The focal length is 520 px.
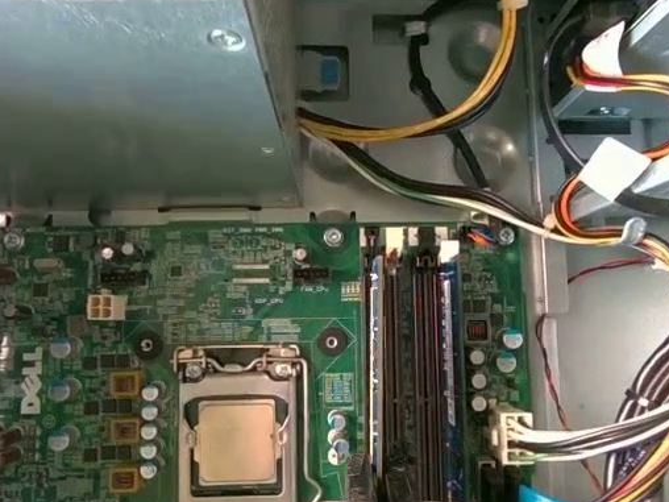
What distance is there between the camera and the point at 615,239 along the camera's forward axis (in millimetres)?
196

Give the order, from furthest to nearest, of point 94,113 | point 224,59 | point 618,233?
point 618,233 → point 94,113 → point 224,59

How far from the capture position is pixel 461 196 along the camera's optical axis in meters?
0.22

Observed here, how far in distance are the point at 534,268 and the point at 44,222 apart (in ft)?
0.70

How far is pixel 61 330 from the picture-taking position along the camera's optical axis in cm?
21.3

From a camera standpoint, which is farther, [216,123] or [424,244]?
[424,244]

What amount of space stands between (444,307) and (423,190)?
0.166ft

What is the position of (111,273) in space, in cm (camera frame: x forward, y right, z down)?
(20.9, -8.9, 0.9)

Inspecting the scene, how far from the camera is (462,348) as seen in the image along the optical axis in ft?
0.66

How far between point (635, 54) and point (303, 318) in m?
0.15

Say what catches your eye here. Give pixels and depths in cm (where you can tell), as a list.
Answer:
- socket [236, 442]: 20.2 cm
- blue strip [374, 370]
- grey power supply [96, 92]: 11.6 cm

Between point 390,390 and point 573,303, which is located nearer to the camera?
point 390,390

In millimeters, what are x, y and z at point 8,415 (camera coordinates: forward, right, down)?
(209, -131, 66)

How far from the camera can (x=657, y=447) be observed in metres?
0.16

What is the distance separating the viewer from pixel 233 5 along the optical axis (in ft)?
0.28

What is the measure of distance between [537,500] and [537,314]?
0.08m

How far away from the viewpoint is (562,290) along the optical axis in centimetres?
22.2

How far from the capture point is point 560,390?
225mm
